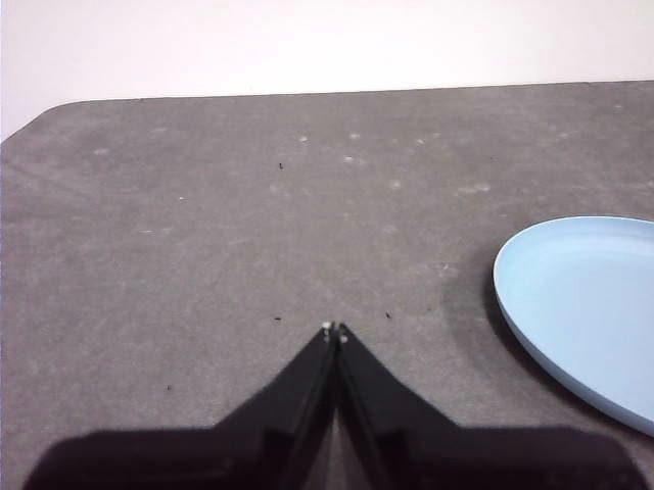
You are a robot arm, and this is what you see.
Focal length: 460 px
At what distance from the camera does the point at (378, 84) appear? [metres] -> Approximately 0.76 metres
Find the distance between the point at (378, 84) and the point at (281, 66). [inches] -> Approximately 6 inches
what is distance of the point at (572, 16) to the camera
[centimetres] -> Approximately 73 centimetres
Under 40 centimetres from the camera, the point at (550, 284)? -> Yes
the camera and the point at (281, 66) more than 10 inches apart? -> Yes
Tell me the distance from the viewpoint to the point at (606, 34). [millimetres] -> Approximately 751 millimetres
